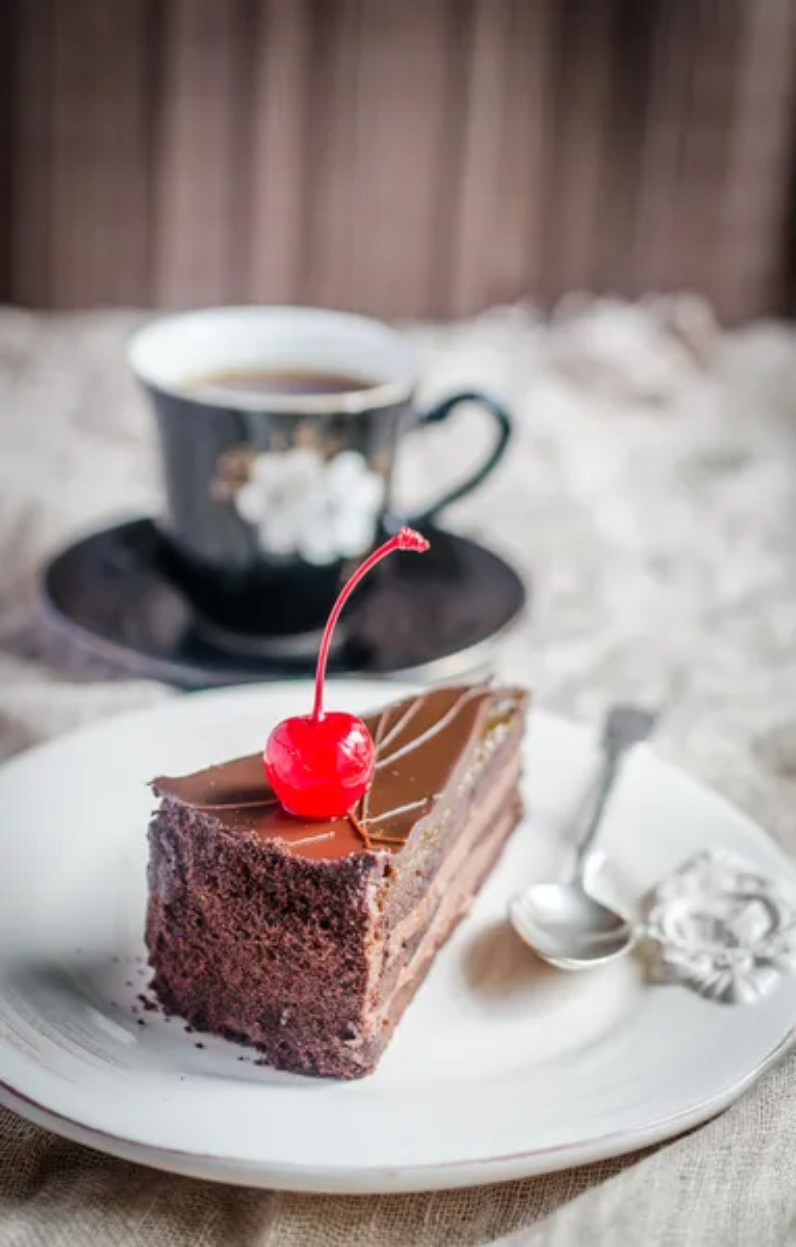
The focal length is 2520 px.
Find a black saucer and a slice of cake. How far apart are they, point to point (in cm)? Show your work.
Black saucer: pixel (377, 628), depth: about 72.7 cm
Slice of cake: pixel (329, 884), depth: about 55.8 cm
Difference across the image: about 5.7 cm
Depth difference = 72.7 - 55.8 = 16.9 cm
Total distance = sqrt(difference across the image^2 + depth difference^2) = sqrt(5.7^2 + 16.9^2) = 17.8 cm
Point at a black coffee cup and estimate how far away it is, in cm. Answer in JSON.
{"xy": [283, 458], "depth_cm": 71.2}
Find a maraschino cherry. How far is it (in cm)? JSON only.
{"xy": [323, 738], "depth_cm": 55.8}
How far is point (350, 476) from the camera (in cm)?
71.8
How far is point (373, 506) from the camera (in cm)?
72.5
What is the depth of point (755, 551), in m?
0.845
